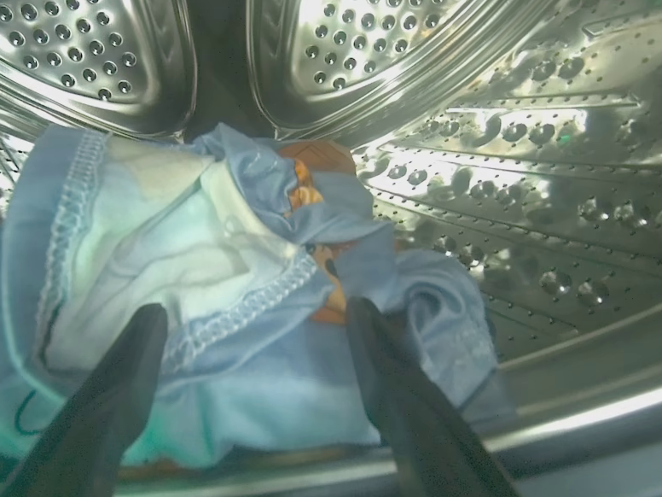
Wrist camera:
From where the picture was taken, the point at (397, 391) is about eight centimetres away.
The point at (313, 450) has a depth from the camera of ten centimetres.
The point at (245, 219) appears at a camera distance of twelve centimetres.
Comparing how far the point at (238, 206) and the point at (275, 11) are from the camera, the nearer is the point at (238, 206).
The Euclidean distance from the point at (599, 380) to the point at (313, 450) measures seven centimetres.
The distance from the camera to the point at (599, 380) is ten centimetres.
